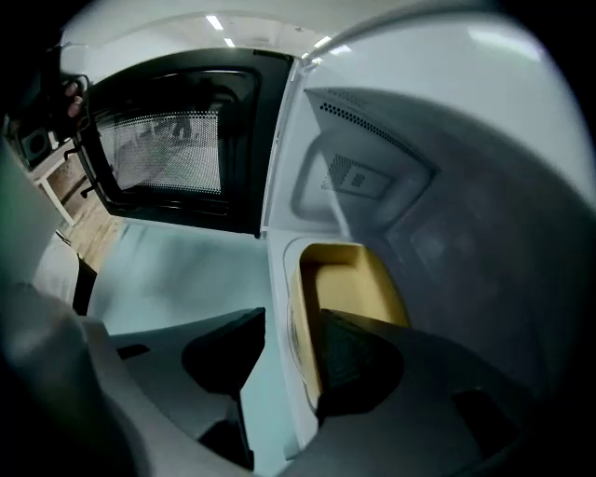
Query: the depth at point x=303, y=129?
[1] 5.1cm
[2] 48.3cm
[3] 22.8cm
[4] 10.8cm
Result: [4]
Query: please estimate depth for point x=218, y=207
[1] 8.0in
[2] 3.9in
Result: [1]
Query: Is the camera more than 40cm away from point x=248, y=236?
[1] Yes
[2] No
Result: [2]
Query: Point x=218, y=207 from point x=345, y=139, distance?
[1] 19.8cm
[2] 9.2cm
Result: [1]
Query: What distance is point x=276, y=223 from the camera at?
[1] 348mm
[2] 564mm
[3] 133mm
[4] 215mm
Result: [4]
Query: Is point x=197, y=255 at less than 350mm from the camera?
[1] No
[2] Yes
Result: [2]
